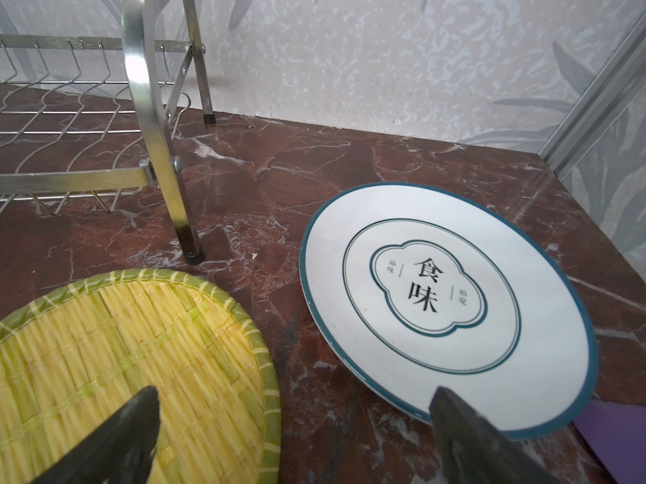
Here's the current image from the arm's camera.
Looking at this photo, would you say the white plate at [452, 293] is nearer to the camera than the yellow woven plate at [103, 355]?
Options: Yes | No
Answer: No
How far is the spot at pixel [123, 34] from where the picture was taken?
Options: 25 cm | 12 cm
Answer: 12 cm
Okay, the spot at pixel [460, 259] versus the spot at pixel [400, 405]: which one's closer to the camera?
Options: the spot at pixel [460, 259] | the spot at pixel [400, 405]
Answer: the spot at pixel [400, 405]
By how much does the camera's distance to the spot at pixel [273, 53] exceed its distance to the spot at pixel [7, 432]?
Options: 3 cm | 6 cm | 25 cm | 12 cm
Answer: 25 cm
